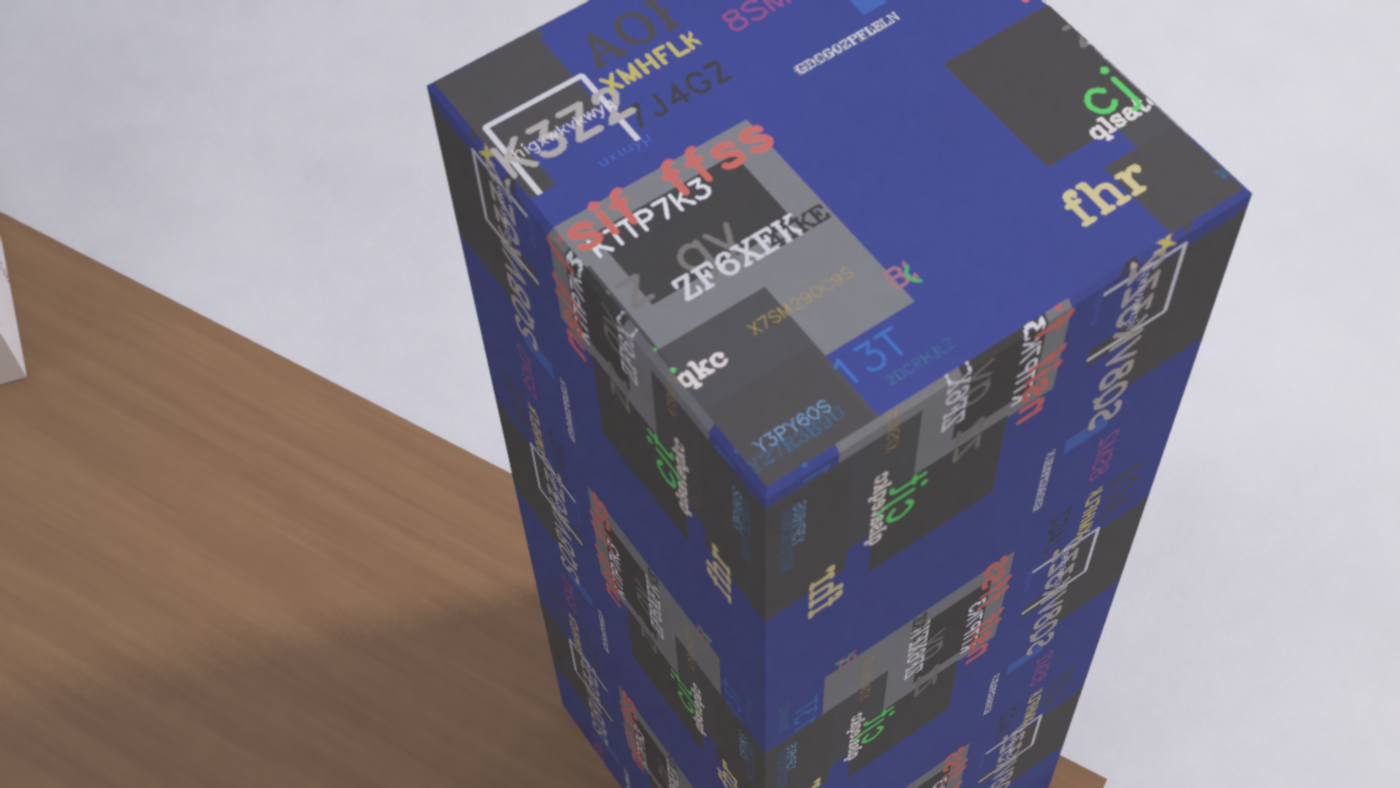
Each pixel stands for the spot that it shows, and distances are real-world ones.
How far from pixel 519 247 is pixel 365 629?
0.634 ft

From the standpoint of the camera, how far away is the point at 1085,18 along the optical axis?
1.662 ft

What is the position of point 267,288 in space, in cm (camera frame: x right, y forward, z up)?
(-10.3, 46.9, 2.5)

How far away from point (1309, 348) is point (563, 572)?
20.6 centimetres

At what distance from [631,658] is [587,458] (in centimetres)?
5.8

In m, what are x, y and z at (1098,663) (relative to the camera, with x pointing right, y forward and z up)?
(0.083, 0.412, -0.056)

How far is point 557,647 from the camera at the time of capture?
37.6 cm

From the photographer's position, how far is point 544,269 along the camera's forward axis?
240mm

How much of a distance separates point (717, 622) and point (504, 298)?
0.171ft

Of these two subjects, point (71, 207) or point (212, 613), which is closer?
point (212, 613)

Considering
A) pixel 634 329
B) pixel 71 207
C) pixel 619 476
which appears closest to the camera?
pixel 634 329

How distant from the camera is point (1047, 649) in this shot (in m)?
0.321

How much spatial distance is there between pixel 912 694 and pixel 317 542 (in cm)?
17.9

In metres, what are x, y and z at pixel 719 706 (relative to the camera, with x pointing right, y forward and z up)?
(0.003, 0.282, -0.045)

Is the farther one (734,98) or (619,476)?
(619,476)

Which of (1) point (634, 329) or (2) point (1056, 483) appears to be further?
(2) point (1056, 483)

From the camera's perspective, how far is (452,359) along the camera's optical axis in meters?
0.456

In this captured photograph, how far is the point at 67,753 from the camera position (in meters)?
0.406

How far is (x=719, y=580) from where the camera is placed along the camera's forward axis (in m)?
0.245

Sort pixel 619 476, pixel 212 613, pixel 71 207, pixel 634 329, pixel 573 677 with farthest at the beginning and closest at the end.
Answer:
pixel 71 207
pixel 212 613
pixel 573 677
pixel 619 476
pixel 634 329

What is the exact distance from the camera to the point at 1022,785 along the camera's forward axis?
38.1cm

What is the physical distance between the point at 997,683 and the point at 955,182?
0.371 feet

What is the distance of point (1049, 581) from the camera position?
0.294m
